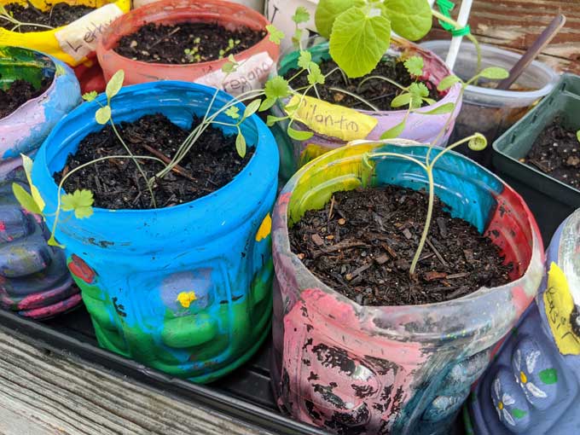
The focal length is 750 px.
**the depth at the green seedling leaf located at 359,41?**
about 42.7 cm

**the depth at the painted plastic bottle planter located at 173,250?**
about 38.7 cm

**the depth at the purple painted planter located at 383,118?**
about 44.7 cm

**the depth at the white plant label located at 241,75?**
about 48.5 cm

